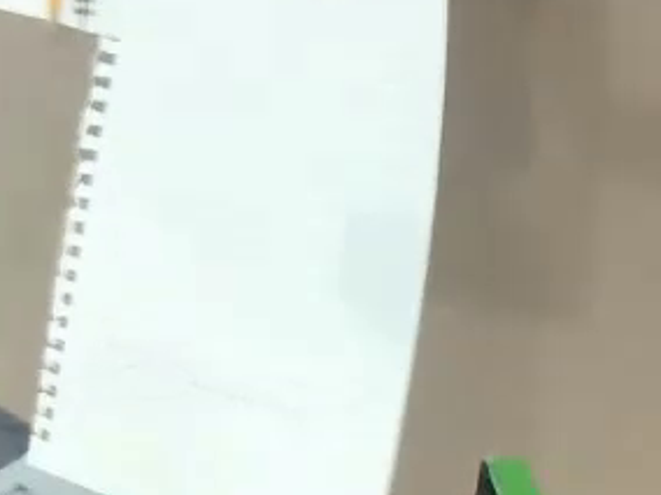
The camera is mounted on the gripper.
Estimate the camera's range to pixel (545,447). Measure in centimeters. 42.4 cm.
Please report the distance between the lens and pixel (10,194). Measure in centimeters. 67.9 cm.
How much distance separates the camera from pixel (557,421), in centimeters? 41.5 cm.
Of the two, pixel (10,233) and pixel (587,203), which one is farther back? Pixel (10,233).
